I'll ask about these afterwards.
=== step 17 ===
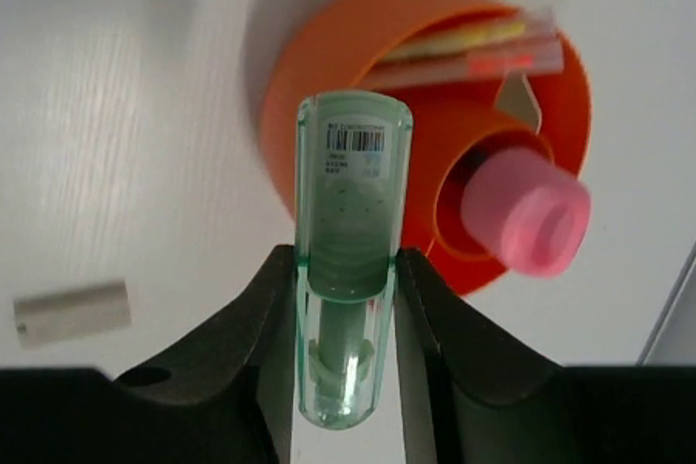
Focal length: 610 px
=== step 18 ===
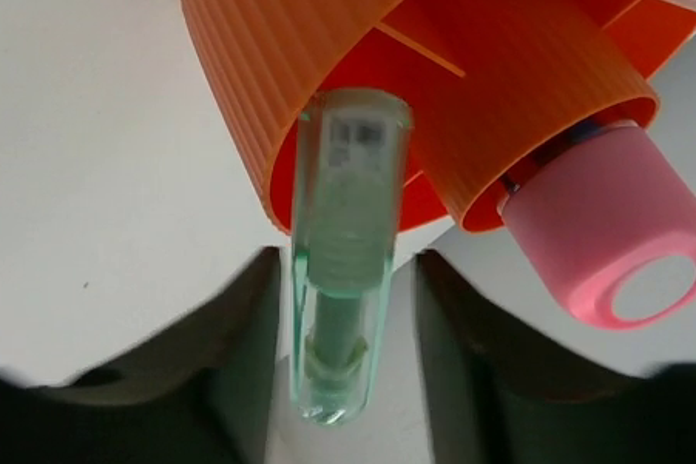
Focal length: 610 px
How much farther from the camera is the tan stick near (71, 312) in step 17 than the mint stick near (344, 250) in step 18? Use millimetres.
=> 193 mm
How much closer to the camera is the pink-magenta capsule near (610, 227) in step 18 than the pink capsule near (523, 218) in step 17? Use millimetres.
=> 80 mm
